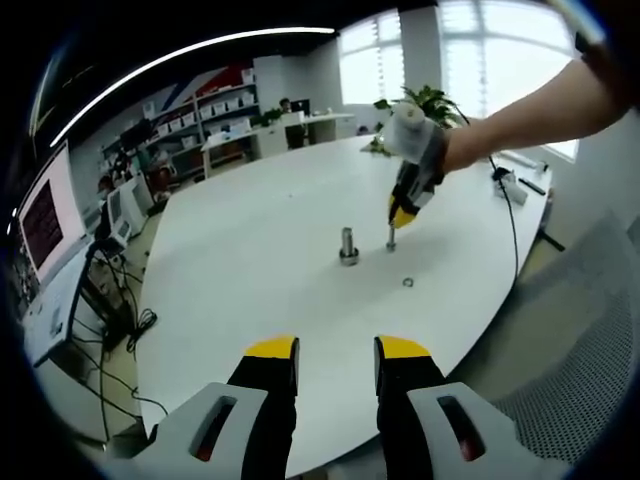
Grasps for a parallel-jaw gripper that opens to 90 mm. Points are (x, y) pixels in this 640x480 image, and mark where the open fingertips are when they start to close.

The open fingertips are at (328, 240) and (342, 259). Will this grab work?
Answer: No

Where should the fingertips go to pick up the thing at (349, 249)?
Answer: [[337, 248], [357, 241]]

